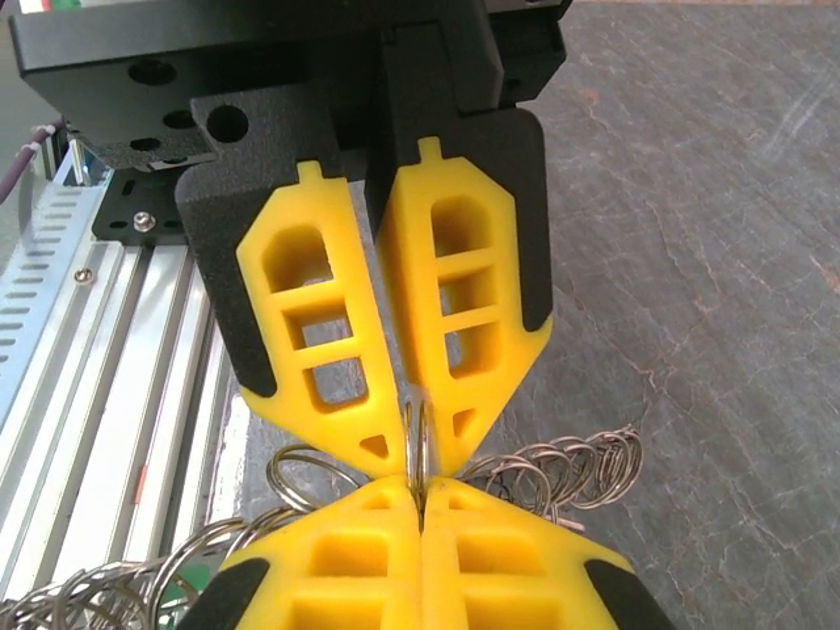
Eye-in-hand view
Prompt: Tell me the end-effector-frame translation to the metal strip at (100, 521).
Response: 6.2 inches to the left, 5.0 inches down, 4.2 inches forward

